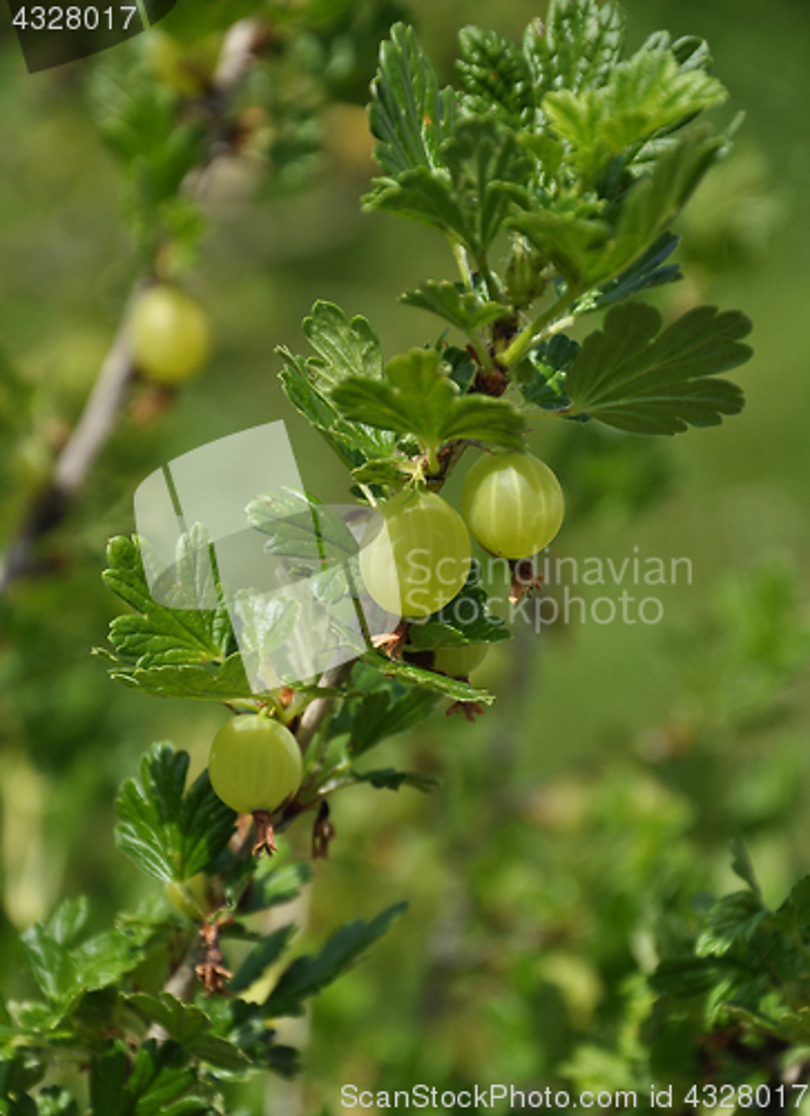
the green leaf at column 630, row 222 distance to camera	16.0 centimetres
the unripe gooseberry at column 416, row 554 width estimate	1.3 centimetres
